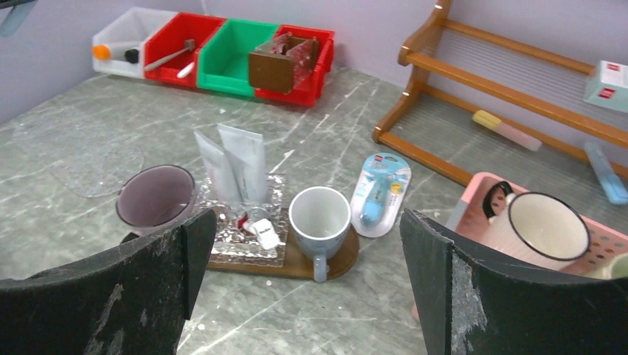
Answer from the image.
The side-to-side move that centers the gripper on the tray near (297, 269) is 23 mm left.
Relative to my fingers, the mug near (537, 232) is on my right.
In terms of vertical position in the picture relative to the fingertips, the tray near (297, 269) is further down.
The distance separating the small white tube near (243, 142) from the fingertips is 192 mm.
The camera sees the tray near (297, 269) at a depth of 408 mm.
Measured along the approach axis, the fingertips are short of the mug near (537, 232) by 109 mm.
